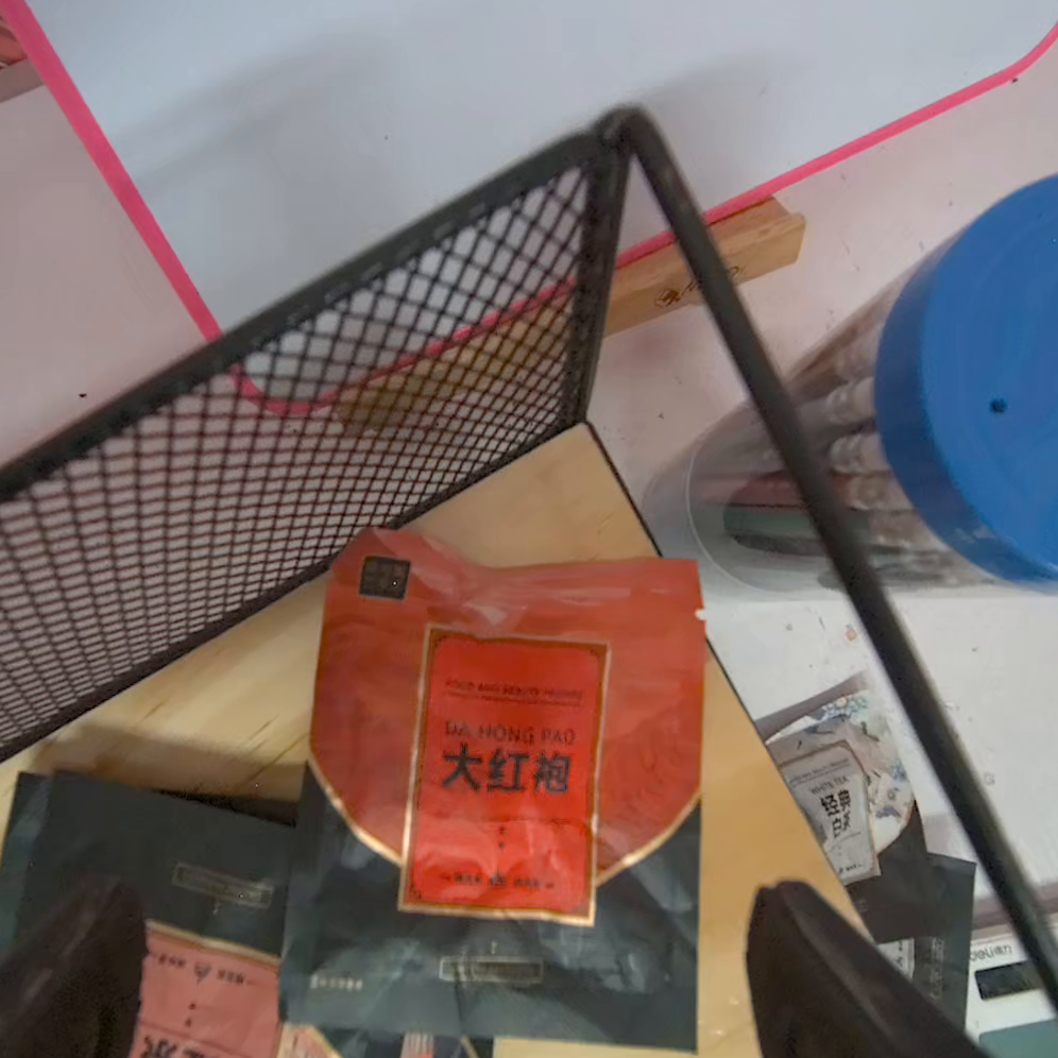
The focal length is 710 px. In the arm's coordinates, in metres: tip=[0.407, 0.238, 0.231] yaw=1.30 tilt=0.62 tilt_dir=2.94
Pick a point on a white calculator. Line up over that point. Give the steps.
White calculator: pixel (1014, 1026)
Where the gripper would land: (478, 837)
Gap right in the picture ≈ 0.204 m
Gap up in the picture ≈ -0.101 m
Picture right, in the arm's axes = (cos(yaw), sin(yaw)) = (cos(1.30), sin(1.30)) = (0.267, 0.964)
Picture up, in the arm's axes = (-sin(yaw), cos(yaw)) = (-0.964, 0.267)
Move = gap right × picture right + gap up × picture up = 0.204 × (0.267, 0.964) + (-0.101) × (-0.964, 0.267) = (0.152, 0.170) m
New position = tip + move = (0.407, 0.238) + (0.152, 0.170) = (0.559, 0.408) m
Length of the move = √(0.152² + 0.170²) = 0.228 m
Already lined up (within 0.02 m)? 0.228 ≥ 0.02, so no
